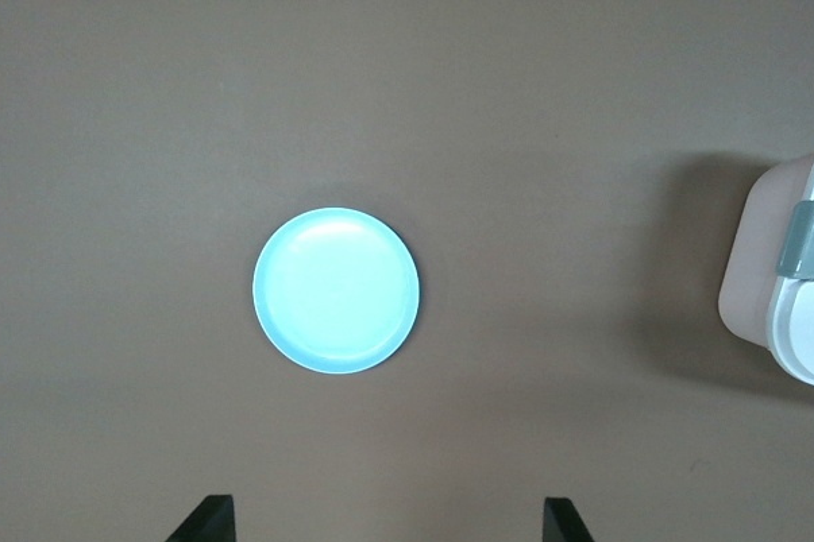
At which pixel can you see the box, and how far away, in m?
x=795, y=270, 0.435 meters
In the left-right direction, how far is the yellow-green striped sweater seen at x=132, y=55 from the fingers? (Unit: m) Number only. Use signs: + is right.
Not in the image.
